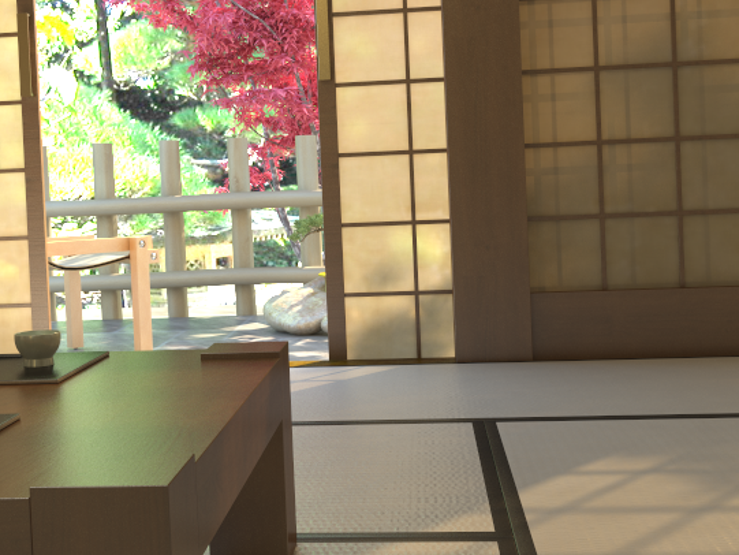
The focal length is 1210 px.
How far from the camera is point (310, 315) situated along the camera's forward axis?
19.4 feet

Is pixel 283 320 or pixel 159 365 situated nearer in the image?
pixel 159 365

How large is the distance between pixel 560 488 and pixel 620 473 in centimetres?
18

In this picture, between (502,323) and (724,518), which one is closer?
(724,518)

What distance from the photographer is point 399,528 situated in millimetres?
2189

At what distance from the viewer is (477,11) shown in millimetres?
4056

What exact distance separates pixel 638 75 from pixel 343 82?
101cm

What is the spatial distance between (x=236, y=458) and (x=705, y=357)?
288cm

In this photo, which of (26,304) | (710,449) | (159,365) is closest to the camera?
(159,365)

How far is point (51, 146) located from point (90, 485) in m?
9.45

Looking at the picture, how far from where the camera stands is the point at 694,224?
13.7 feet

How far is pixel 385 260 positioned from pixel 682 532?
2310 millimetres

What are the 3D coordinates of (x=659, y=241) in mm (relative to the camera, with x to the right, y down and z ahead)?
(972, -125, 4184)

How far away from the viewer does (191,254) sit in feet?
34.3

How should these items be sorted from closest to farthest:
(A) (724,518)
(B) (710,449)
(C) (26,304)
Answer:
(A) (724,518), (B) (710,449), (C) (26,304)

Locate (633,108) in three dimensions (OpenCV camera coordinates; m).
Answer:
(0.89, -0.57, 4.15)

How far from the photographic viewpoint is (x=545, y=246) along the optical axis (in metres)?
4.20

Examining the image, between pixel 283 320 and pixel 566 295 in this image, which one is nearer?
pixel 566 295

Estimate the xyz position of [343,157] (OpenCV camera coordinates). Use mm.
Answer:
(-93, -427, 4314)

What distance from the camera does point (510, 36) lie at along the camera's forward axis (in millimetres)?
4059

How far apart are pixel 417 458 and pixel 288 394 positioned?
0.74 meters

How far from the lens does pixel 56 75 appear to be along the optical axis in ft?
33.1

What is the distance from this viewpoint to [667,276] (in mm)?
4192
